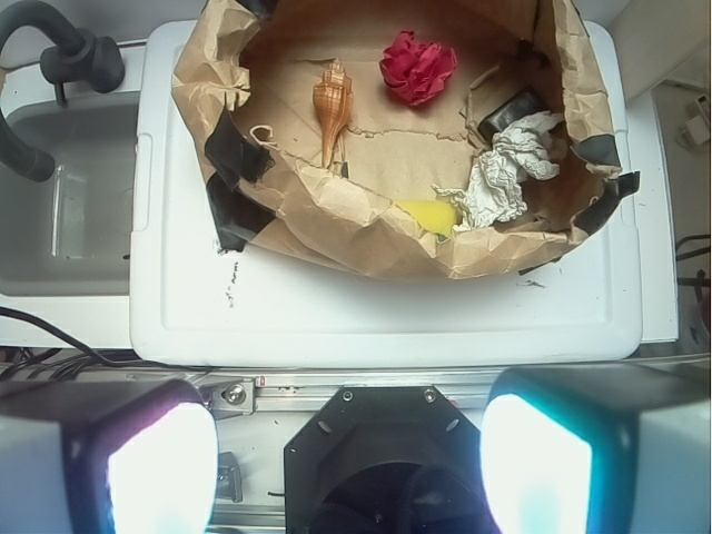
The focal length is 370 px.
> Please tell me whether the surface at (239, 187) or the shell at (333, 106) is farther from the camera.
shell at (333, 106)
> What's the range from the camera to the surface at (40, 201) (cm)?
31.9
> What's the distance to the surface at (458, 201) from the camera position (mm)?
260
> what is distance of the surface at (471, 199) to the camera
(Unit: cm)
26.3
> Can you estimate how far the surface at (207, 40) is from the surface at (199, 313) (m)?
0.195
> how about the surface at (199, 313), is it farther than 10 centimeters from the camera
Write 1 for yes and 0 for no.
1
